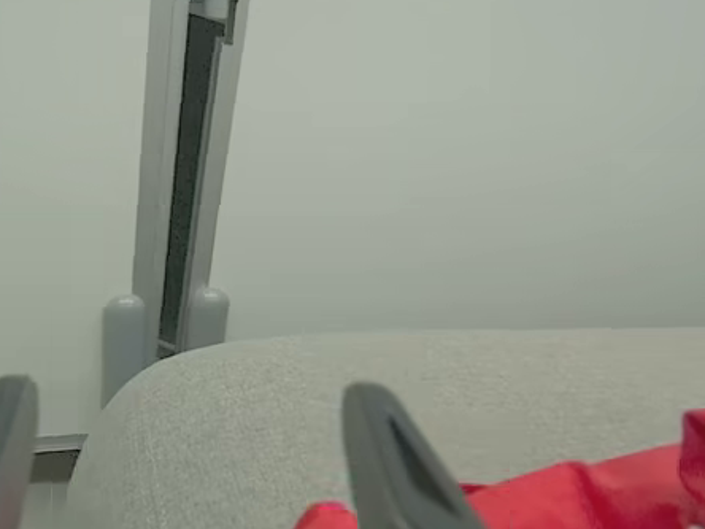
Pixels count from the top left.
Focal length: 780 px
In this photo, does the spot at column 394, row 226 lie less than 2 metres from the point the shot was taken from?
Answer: yes
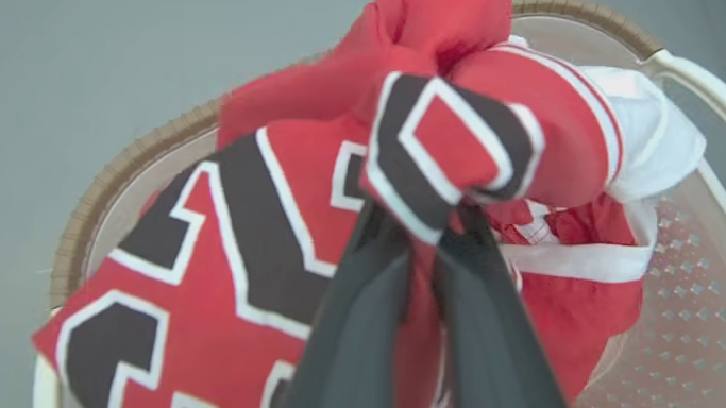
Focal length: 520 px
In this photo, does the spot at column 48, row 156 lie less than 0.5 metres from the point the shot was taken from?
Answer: yes
